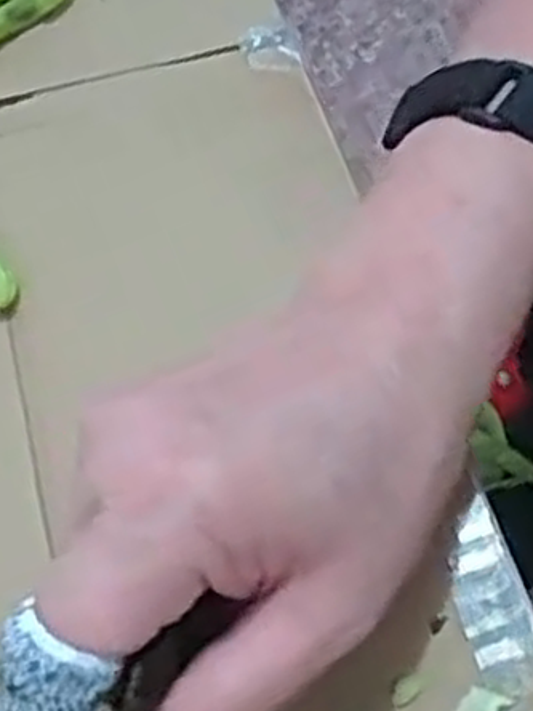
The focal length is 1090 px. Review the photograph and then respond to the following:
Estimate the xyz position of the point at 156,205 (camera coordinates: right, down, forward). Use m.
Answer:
(-0.036, -0.049, 0.355)

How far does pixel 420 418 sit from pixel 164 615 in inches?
2.71

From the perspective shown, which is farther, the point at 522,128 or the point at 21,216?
the point at 21,216

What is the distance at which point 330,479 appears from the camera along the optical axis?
0.230 meters

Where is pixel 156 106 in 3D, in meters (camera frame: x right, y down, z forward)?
(-0.038, -0.087, 0.374)

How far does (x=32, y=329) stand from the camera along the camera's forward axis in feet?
1.113

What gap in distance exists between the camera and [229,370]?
0.803ft

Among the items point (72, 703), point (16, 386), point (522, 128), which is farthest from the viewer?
point (16, 386)

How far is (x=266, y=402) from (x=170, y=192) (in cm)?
14.2

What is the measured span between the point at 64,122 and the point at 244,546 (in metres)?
0.202

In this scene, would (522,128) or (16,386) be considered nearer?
(522,128)

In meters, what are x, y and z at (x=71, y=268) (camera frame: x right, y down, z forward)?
(-0.061, -0.028, 0.346)

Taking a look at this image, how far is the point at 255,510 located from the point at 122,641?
35mm

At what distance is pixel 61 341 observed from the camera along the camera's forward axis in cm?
33.7

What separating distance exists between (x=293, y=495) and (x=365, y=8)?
1.154 m

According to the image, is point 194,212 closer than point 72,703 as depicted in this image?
No

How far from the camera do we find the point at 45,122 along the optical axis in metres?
0.375

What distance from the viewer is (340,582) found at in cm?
23.3

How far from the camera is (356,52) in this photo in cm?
125.4

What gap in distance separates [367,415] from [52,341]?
0.443 ft

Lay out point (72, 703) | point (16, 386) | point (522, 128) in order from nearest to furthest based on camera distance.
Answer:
point (72, 703) → point (522, 128) → point (16, 386)

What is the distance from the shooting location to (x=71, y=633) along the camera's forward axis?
0.718 ft

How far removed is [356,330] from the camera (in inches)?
10.22
